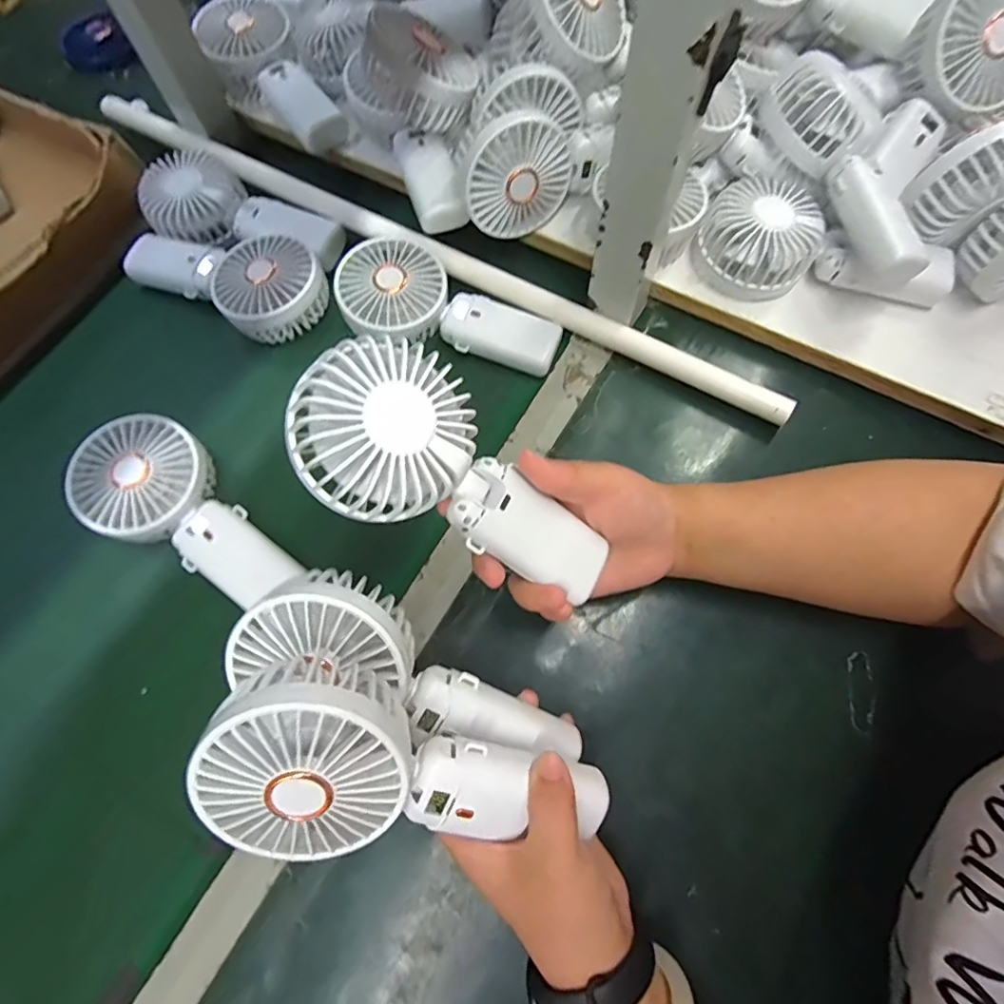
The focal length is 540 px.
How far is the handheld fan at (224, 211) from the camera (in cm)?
47.3
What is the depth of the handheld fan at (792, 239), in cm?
40.6
